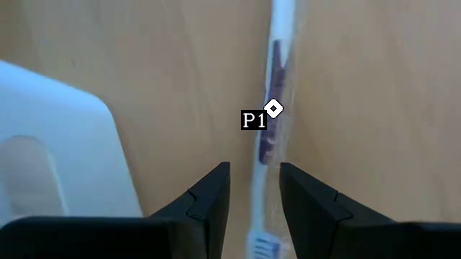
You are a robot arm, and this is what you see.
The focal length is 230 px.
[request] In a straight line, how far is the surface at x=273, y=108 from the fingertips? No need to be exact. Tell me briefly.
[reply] Estimated at 3 cm.
